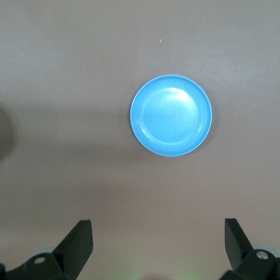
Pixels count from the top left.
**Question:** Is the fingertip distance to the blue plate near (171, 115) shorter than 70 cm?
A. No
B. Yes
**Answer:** B.

